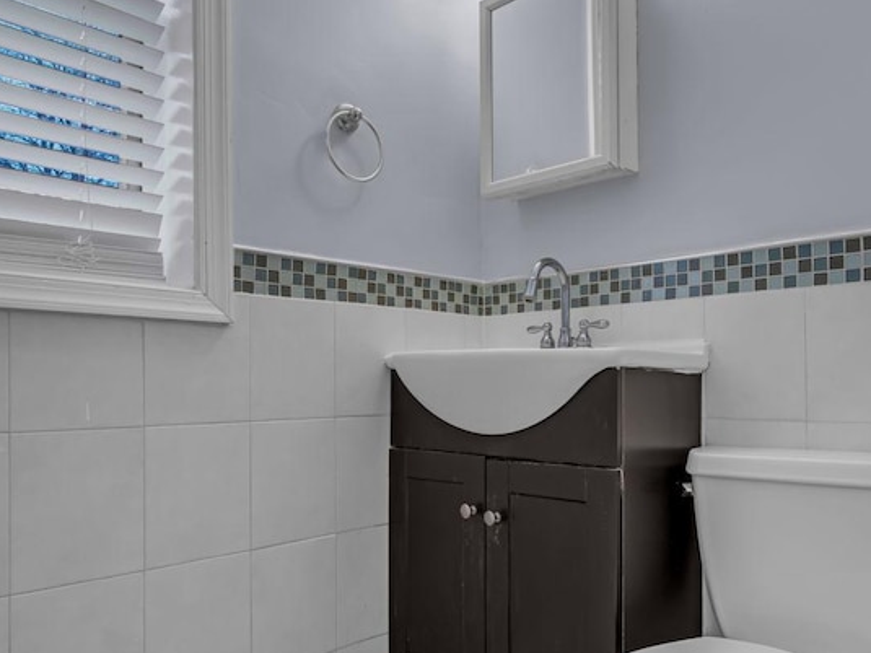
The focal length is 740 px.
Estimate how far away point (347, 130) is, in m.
1.760
